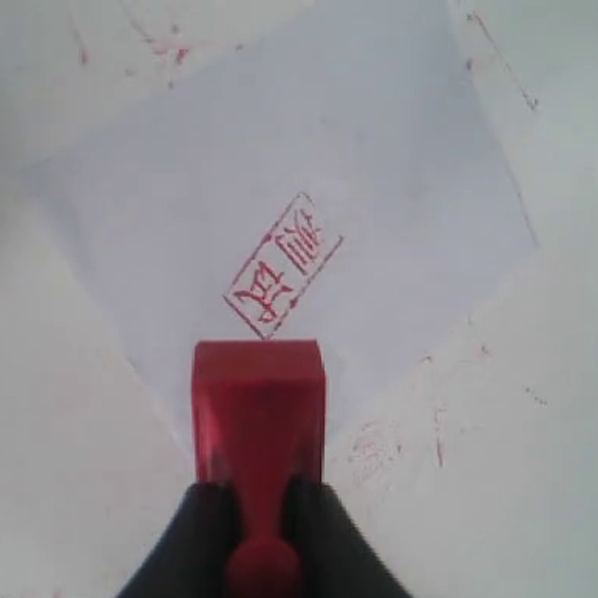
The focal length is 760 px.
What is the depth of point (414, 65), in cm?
22.7
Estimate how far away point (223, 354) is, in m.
0.126
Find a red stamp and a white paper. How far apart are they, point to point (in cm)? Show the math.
Red stamp: at (292, 254), depth ≈ 21.1 cm
White paper: at (345, 127), depth ≈ 21.7 cm
Gap in the image plane ≈ 3.9 cm
Depth gap = 21.7 - 21.1 = 0.6 cm
Distance = √(gap in the image plane² + depth gap²) = √(3.9² + 0.6²) = 3.9 cm
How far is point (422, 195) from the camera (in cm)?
23.4
